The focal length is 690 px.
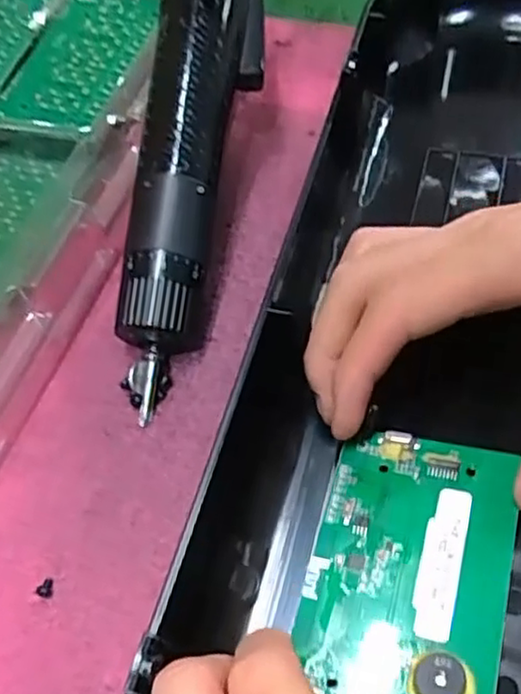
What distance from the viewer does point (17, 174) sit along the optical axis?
1.150 ft

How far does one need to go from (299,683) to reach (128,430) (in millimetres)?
140

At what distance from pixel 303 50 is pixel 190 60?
0.125 metres

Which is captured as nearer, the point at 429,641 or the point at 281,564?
the point at 429,641

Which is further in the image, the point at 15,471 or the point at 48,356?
the point at 48,356

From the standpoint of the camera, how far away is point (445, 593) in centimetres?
19.9

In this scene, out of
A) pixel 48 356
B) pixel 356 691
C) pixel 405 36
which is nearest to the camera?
pixel 356 691

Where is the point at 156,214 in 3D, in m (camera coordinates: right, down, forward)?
(-0.039, -0.050, 0.278)

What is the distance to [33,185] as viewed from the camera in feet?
1.130

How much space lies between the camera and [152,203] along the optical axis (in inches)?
11.03

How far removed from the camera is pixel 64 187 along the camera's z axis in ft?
1.113

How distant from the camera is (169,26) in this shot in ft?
0.979

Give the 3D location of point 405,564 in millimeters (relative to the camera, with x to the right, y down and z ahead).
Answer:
(45, 68, 207)

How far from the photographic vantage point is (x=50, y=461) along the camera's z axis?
0.261 meters

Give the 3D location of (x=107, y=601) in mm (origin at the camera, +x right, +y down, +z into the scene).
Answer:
(-52, 86, 227)

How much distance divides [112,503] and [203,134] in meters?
0.150

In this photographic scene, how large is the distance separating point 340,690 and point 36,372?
0.176 meters

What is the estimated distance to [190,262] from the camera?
0.275m

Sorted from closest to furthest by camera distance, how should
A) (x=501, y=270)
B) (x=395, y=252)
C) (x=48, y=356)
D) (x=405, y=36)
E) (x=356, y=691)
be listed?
(x=356, y=691) → (x=501, y=270) → (x=395, y=252) → (x=48, y=356) → (x=405, y=36)

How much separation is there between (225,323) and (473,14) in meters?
0.208

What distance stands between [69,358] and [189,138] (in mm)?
100

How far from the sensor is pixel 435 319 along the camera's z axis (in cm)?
21.6

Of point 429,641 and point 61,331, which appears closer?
point 429,641
